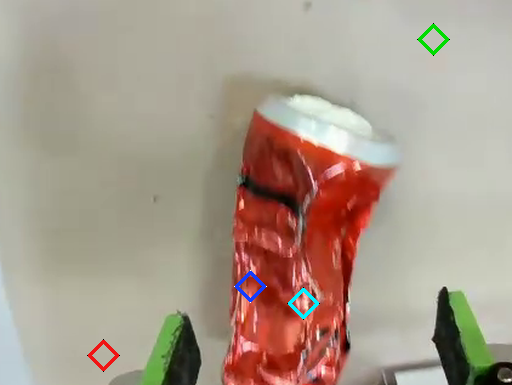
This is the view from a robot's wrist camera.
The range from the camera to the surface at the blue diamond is 16 cm.
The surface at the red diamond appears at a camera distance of 21 cm.
